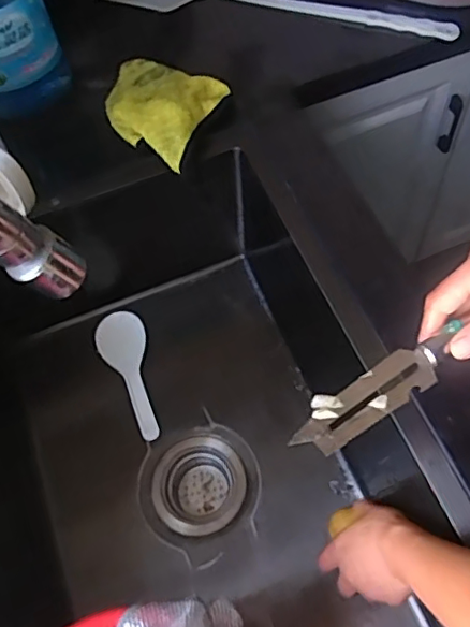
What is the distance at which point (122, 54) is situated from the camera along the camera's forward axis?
86.4 centimetres

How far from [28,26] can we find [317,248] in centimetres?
38.7

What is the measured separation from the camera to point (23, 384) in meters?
1.147

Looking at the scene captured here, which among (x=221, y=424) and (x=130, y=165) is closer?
(x=130, y=165)

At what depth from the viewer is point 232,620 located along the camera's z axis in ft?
1.622

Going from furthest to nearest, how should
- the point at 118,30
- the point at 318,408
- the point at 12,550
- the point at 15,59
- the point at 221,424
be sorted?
the point at 12,550 → the point at 118,30 → the point at 221,424 → the point at 15,59 → the point at 318,408

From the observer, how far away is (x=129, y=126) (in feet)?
2.148

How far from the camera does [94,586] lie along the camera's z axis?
1.222 metres

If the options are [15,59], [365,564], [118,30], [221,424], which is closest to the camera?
[365,564]

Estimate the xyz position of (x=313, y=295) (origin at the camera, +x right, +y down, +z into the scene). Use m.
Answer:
(0.107, -0.026, 0.806)

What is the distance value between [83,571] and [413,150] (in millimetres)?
984

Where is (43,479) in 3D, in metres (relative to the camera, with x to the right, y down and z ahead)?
(-0.361, 0.309, 1.191)

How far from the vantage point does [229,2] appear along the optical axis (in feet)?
2.643

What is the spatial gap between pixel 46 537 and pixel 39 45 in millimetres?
905

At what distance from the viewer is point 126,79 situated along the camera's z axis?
2.301 feet

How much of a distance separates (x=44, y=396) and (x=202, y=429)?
0.550m

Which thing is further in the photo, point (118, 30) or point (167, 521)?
point (118, 30)

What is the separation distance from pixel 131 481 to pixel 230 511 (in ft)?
2.056

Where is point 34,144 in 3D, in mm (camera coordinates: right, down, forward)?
(-209, -179, 628)

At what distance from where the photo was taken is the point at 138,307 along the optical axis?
0.797 m

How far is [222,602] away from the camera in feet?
1.654

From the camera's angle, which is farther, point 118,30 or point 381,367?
point 118,30

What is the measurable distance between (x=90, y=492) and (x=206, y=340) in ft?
1.988
